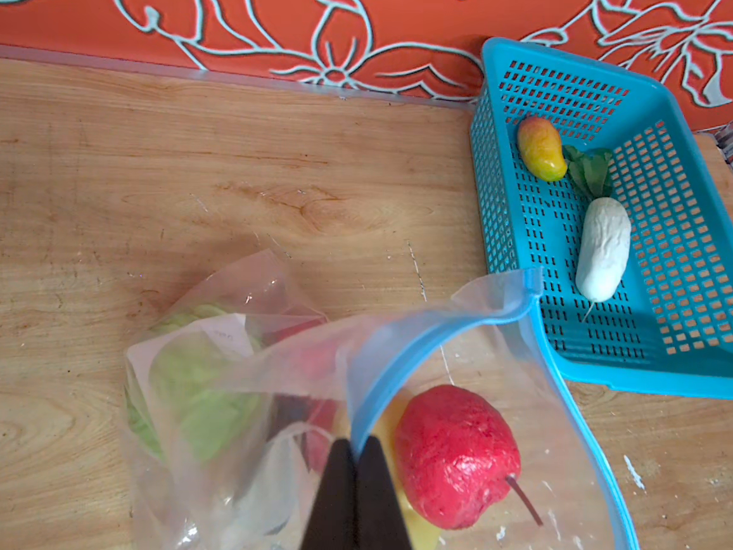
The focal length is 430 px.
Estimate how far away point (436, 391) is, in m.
0.217
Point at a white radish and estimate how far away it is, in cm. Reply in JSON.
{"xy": [605, 224], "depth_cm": 48.5}
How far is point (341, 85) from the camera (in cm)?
56.2
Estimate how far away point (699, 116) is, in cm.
69.6
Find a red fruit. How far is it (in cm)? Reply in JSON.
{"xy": [453, 443], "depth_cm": 19.3}
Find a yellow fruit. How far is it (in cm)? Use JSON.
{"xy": [538, 137], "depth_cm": 52.6}
